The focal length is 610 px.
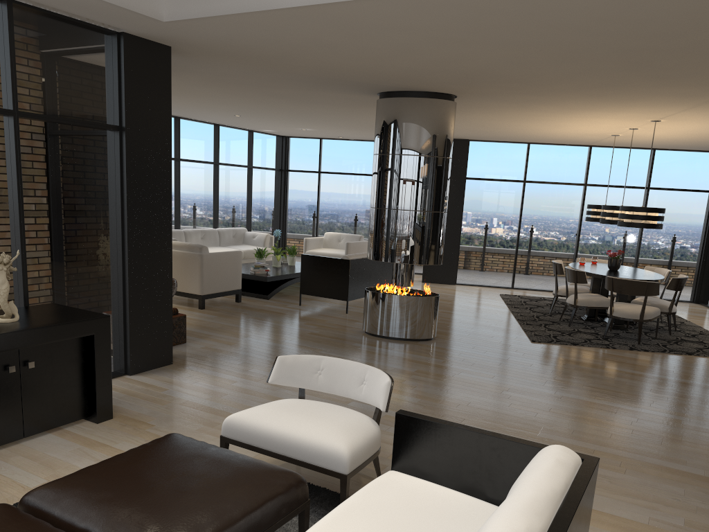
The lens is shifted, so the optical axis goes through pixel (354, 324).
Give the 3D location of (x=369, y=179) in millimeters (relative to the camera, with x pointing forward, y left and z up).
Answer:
(13019, -317, 3084)

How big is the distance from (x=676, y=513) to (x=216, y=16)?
4.19 metres

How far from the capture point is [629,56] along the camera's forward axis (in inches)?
177

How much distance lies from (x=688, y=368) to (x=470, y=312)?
3192mm

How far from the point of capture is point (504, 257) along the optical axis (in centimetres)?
1178

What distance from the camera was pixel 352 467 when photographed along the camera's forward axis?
2981mm

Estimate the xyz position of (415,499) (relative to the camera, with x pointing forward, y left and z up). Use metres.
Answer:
(2.34, -0.23, -0.67)

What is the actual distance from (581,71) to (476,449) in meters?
3.97

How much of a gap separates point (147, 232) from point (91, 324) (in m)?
1.40

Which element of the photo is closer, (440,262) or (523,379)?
(523,379)

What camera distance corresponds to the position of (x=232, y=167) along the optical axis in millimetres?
11872

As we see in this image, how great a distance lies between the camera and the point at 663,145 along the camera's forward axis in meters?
10.4

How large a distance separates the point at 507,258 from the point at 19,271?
921 cm

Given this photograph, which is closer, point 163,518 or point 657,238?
point 163,518

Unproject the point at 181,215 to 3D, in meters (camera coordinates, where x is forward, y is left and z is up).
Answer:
(10.91, 3.08, 1.95)

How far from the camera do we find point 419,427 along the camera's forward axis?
2.53 m

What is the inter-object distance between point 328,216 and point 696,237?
7198mm

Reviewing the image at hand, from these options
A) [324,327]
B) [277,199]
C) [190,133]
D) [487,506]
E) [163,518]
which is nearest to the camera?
[163,518]

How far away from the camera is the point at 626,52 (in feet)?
14.4

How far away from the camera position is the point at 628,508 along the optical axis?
11.3 ft

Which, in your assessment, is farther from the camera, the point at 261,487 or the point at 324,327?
the point at 324,327

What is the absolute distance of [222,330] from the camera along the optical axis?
7.05m

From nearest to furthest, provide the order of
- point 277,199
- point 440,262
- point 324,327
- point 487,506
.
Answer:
point 487,506, point 440,262, point 324,327, point 277,199
